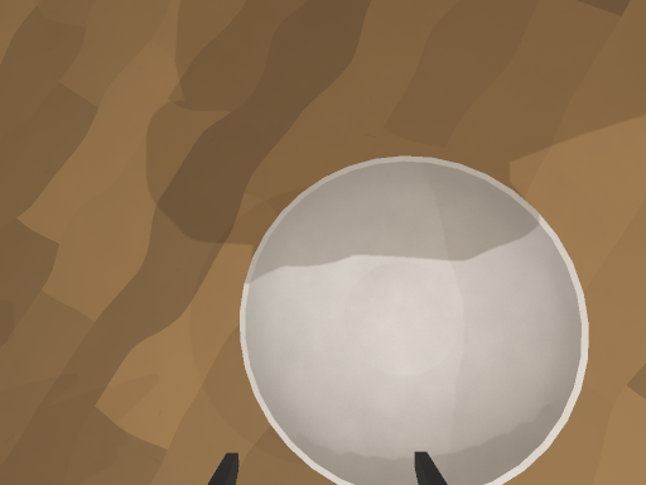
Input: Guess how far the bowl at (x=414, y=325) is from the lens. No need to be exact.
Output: I'd say 0.25 meters.
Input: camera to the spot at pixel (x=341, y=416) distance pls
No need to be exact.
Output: Its depth is about 0.23 meters.
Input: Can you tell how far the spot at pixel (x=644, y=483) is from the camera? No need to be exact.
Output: It's 0.22 meters away.
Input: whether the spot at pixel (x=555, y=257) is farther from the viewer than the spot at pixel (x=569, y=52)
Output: no
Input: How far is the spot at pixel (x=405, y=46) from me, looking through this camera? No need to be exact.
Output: It's roughly 0.28 meters from the lens.
